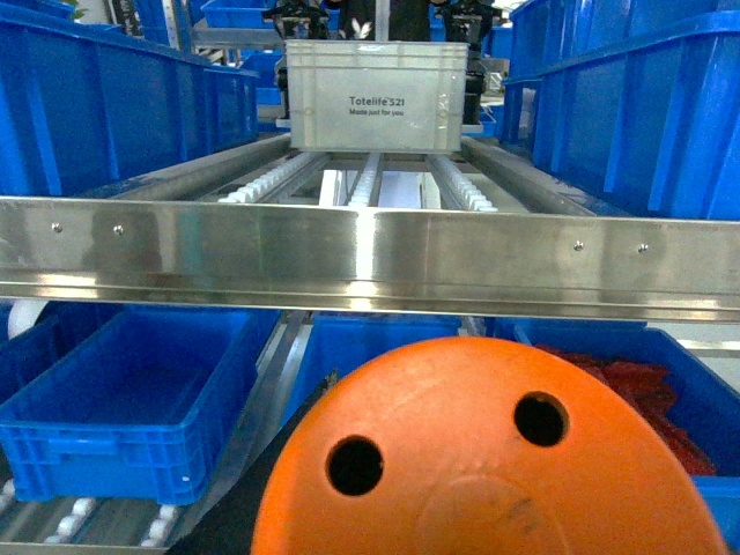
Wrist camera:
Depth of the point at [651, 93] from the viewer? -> about 0.433 metres
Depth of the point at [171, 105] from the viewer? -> about 0.693 metres
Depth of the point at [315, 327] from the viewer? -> about 1.035 metres
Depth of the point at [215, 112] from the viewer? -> about 0.970 metres
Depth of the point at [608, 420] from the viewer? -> about 0.074 metres
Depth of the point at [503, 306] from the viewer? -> about 0.433 metres
